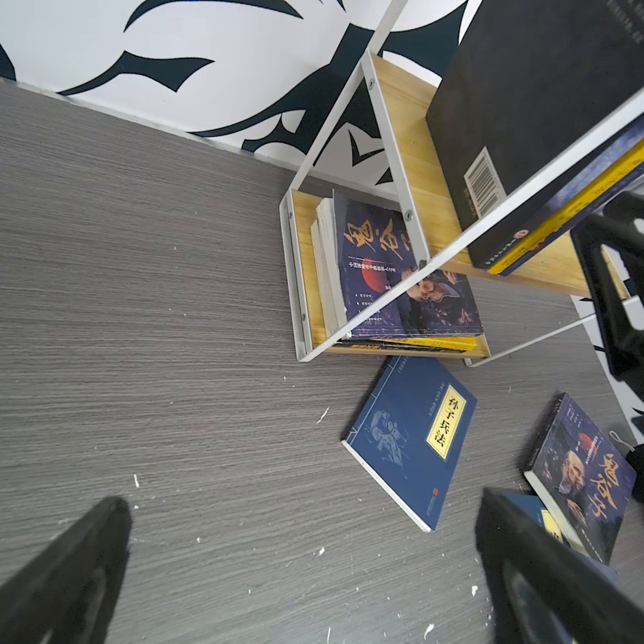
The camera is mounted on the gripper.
(1) Which direction and how far sideways to align the fingertips with the navy book @ (434, 310)? Roughly is fine.
Solution: 16 centimetres to the right
(2) How far is the navy book @ (434, 310) from where the picture was taken? Roughly is fine.
Solution: ~42 centimetres
